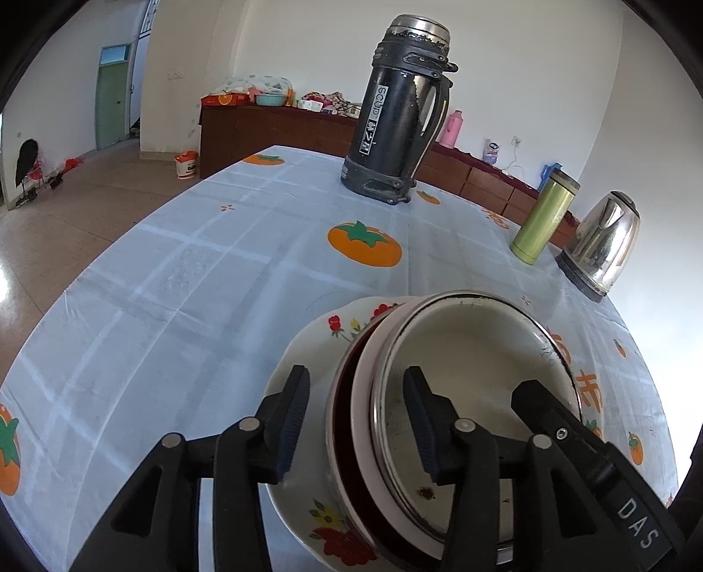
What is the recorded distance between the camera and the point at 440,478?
0.063 m

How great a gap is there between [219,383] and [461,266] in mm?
305

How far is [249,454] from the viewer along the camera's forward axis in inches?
2.55

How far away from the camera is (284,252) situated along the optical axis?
10.31 inches

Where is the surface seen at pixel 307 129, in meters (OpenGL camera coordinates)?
(-0.369, 1.373, -1.796)

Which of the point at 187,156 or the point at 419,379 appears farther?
the point at 187,156

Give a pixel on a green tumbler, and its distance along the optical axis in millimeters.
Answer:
[543, 220], 373 millimeters

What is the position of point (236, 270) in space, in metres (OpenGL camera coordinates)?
(-0.107, 0.029, -0.228)

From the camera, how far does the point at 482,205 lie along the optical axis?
1.926 m

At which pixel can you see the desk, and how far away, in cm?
(198, 286), 20.3 cm

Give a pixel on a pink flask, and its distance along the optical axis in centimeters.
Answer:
[451, 130], 179.9 centimeters

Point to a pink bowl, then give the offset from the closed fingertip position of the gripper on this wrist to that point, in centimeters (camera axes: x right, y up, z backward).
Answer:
(365, 396), offset (0.4, 0.1, 3.7)

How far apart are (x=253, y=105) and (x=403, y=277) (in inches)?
92.61

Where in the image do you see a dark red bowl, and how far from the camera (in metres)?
(338, 409), 0.093 metres

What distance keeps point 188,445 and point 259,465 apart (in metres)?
0.026

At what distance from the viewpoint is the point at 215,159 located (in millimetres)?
2039

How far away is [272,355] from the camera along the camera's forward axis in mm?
177

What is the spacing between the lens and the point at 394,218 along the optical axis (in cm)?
38.8

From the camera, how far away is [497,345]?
0.144 metres

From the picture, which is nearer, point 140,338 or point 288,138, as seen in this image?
point 140,338

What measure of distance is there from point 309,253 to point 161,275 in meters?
0.150

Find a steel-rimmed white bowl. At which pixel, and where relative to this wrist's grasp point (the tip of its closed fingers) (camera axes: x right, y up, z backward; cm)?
[479,352], offset (7.4, 0.6, -1.5)

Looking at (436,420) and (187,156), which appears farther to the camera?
(187,156)
